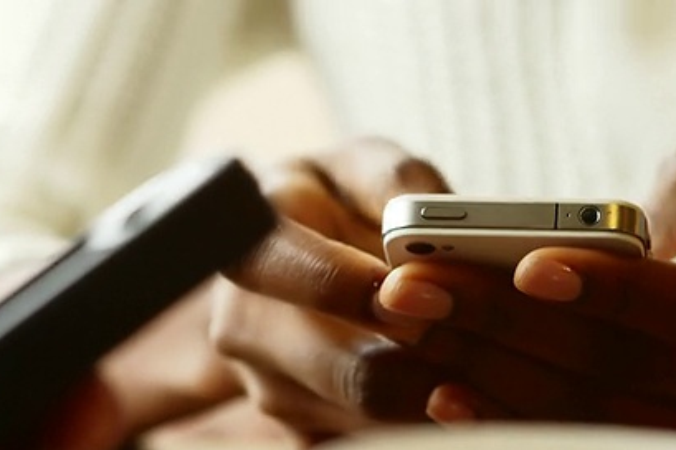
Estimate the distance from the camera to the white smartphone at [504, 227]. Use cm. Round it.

About 50cm.

